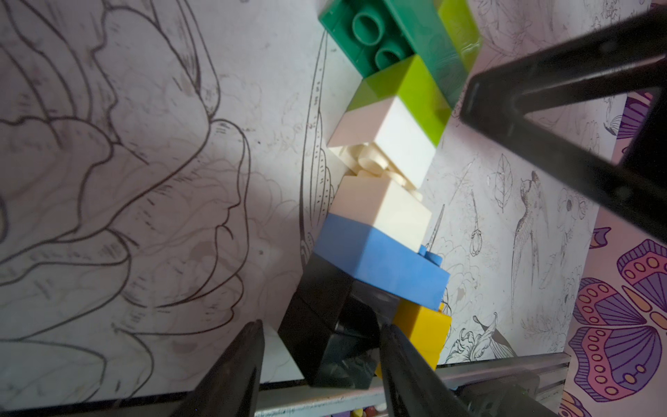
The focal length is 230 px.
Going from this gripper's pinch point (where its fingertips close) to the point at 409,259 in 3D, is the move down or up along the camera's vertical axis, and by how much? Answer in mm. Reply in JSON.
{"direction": "up", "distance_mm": 28}

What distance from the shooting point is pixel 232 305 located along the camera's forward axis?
0.096 metres

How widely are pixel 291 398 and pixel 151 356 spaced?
0.225 feet

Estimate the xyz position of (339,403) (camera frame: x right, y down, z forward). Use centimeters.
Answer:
(1.0, 10.6, 13.3)

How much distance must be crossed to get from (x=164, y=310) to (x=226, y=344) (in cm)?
2.8

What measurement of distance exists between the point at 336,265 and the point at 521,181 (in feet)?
0.776

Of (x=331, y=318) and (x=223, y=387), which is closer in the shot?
(x=223, y=387)

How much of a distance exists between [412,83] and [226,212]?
8.5cm

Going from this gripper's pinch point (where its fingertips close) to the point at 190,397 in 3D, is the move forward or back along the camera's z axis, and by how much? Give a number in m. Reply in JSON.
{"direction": "back", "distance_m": 0.036}

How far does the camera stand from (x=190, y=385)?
92 millimetres

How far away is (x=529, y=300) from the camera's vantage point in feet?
0.933

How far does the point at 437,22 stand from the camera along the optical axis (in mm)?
92

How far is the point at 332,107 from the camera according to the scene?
0.109 metres

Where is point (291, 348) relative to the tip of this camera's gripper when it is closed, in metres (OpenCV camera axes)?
(-0.013, 0.006, 0.004)

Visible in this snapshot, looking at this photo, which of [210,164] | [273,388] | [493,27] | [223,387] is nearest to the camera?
[223,387]

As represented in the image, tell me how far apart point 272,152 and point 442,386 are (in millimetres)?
91

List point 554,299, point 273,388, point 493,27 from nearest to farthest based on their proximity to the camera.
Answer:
point 273,388 < point 493,27 < point 554,299

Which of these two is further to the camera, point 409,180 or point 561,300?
point 561,300

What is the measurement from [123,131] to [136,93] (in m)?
0.012

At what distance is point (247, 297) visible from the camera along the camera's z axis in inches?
3.90

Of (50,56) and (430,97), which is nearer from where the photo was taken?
(50,56)

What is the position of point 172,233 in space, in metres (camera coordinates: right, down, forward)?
(-0.053, 0.009, 0.082)

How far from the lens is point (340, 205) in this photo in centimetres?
10.9

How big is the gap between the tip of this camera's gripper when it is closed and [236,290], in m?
0.040

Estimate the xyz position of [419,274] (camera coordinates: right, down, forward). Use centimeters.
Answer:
(4.5, 3.0, 10.7)

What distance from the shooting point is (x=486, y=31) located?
166mm

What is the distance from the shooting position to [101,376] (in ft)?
0.252
